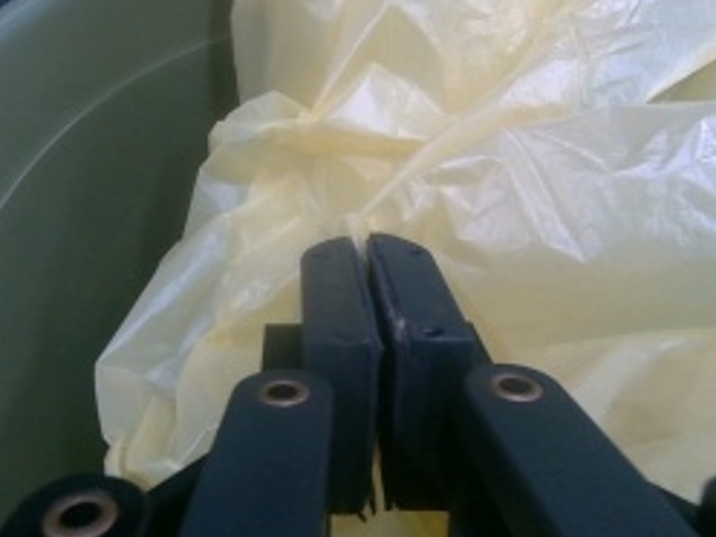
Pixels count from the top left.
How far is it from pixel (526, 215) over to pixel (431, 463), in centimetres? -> 6.2 centimetres.
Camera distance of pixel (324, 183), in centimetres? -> 13.1 centimetres.
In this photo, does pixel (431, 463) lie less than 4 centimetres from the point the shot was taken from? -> No.
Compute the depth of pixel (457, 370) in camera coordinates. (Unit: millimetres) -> 81 millimetres.
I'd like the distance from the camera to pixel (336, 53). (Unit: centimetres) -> 13.2 centimetres.
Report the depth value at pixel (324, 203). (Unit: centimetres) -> 12.9 centimetres.
